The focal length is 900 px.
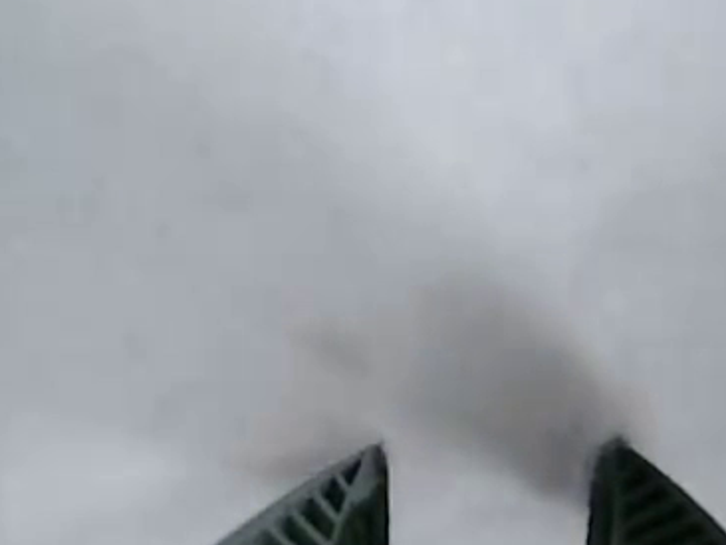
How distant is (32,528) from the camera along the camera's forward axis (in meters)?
0.149

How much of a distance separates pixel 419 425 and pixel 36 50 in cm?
7.4

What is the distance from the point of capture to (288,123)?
0.399ft

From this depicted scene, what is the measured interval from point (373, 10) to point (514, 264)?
0.127 feet

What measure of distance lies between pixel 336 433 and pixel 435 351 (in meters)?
0.021

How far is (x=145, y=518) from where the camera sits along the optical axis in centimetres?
14.6

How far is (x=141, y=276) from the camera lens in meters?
0.132

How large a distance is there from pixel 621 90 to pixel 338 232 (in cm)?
4.2

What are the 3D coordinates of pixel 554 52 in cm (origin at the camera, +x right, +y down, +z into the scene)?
(2.4, -2.8, 11.5)

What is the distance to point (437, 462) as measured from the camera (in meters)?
0.138

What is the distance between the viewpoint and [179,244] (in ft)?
0.424

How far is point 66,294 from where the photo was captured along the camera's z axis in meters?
0.134

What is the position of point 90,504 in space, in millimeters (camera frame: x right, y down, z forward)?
(-43, 37, 146)

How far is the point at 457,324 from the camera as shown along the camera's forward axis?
5.08 inches

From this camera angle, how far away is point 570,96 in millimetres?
116

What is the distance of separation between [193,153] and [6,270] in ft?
0.110

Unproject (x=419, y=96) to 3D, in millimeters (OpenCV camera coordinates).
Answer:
(7, -23, 118)

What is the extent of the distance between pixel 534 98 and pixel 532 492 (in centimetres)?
6.1
